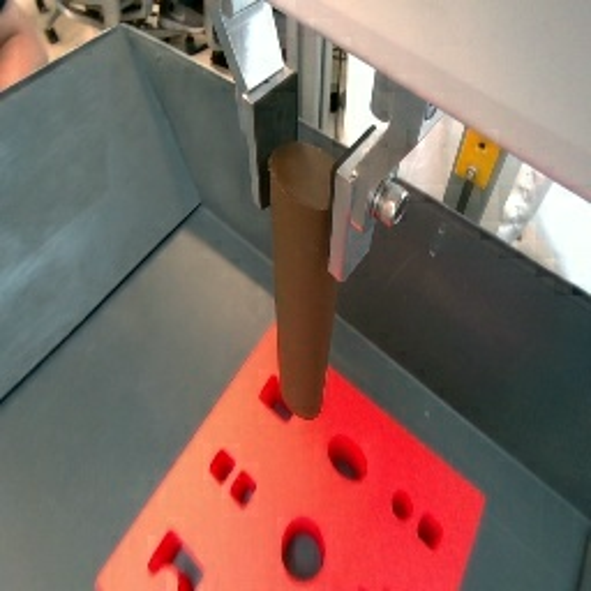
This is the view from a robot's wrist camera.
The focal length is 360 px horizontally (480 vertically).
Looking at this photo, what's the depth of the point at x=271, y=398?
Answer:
Around 14.9 in.
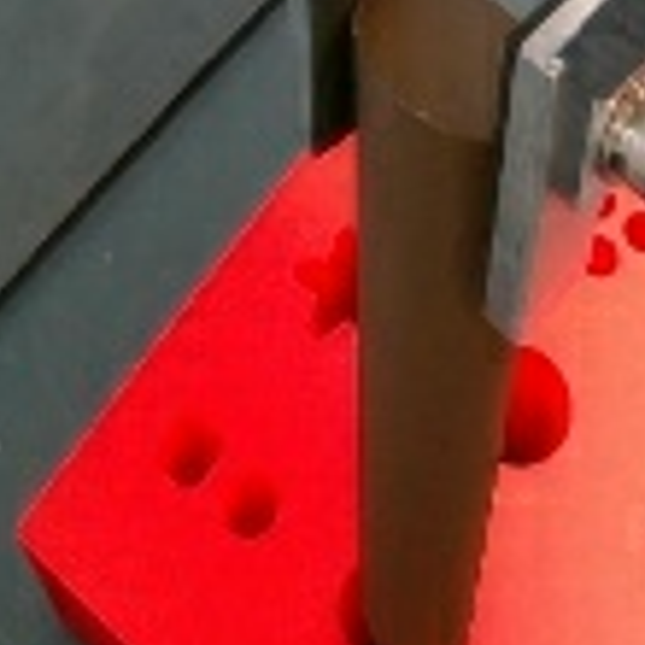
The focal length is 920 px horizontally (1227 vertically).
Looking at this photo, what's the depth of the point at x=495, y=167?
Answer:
Around 5.3 in.
